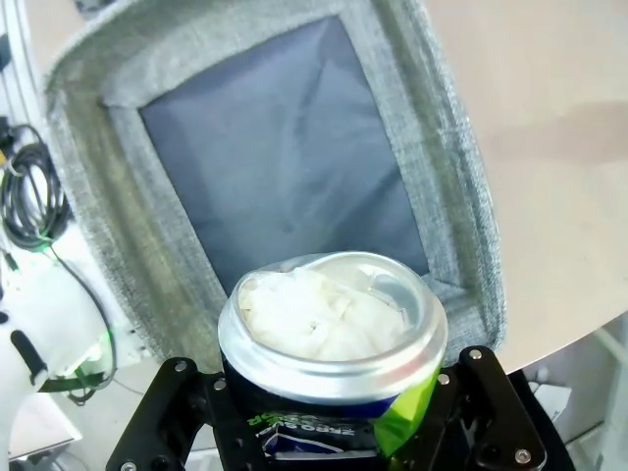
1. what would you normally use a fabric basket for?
it's normally used for storing and carrying loose items.
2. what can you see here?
a can, a grey fabric bin, a table, black cables and gripper jaws
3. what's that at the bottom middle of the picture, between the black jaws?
it's an open metal can with something white stuffed inside.
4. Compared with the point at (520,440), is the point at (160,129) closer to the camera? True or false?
False
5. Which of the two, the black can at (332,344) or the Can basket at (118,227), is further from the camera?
Can basket
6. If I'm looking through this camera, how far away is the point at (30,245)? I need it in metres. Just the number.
0.394
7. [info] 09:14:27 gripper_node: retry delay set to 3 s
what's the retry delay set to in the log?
the retry delay is set to 3 s.
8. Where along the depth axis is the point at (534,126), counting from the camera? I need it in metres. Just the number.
0.239
